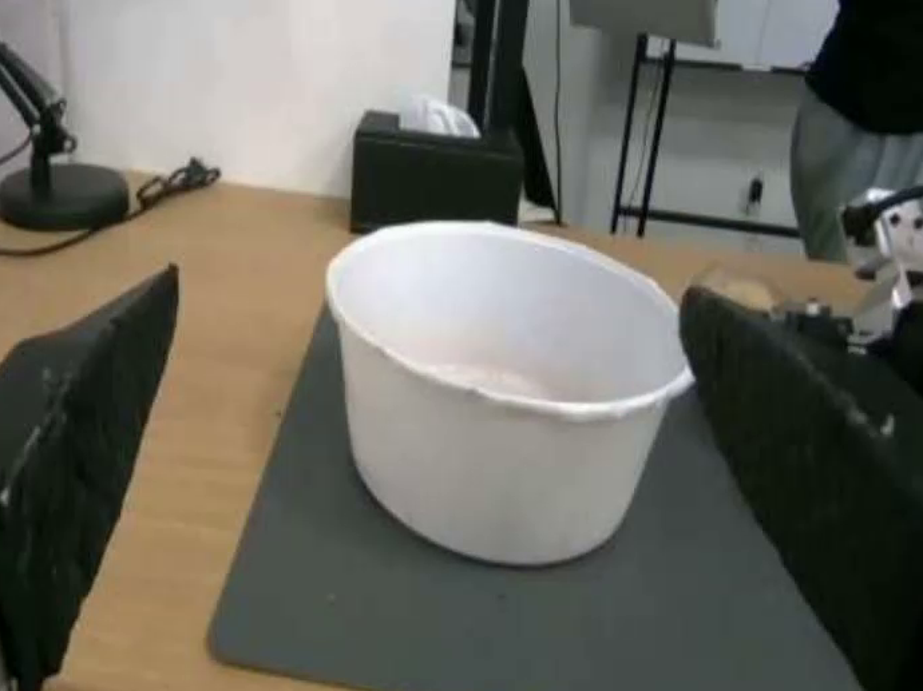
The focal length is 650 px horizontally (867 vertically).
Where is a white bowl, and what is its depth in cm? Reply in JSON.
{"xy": [513, 361], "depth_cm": 50.7}
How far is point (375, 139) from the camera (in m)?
0.73
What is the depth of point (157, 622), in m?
0.32
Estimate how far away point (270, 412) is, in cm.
46.9
